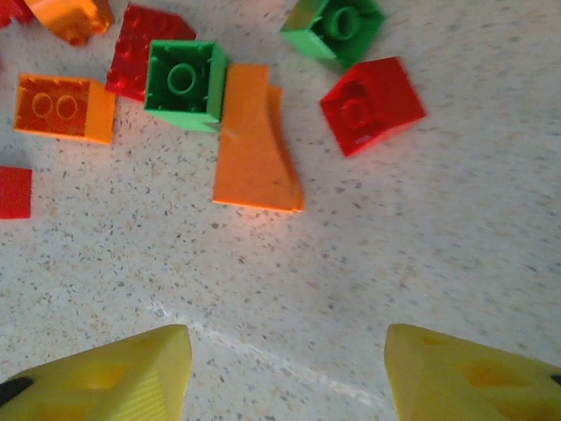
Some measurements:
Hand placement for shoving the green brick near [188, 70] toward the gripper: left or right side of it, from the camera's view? left
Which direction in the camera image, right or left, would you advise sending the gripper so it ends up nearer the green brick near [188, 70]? left
